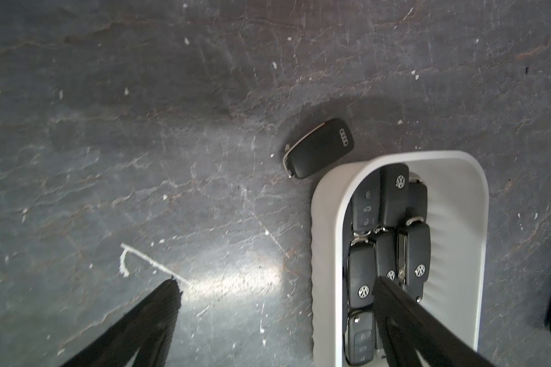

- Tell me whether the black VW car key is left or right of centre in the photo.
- Right.
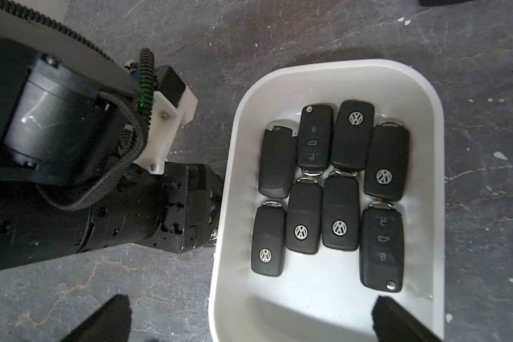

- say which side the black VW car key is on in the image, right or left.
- Right.
